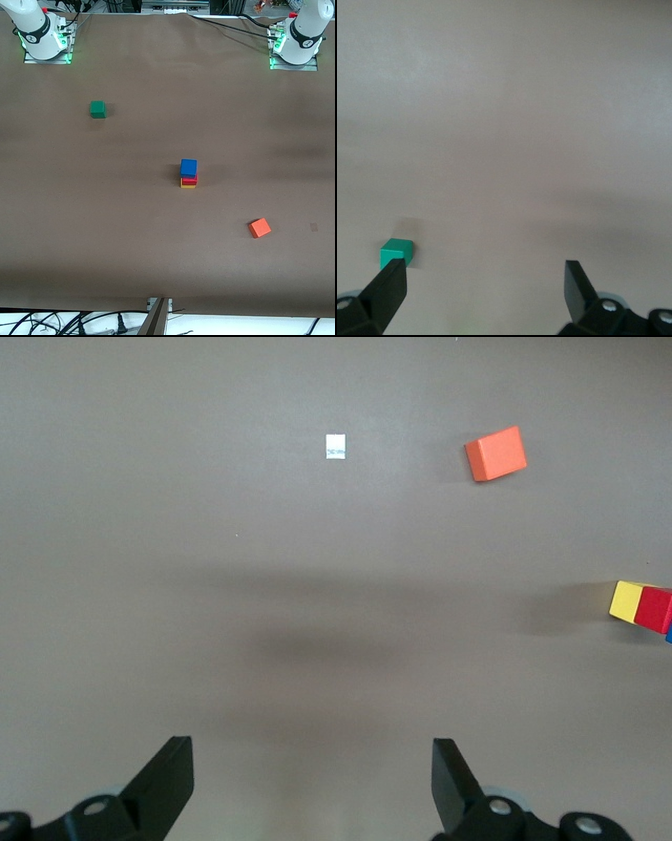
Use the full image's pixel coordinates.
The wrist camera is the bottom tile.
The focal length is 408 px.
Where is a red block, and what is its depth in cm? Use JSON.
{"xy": [655, 609], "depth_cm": 49.0}
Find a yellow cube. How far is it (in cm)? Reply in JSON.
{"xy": [627, 601], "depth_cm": 53.5}
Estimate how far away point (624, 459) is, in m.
0.515
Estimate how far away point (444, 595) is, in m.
0.553
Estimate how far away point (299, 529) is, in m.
0.530
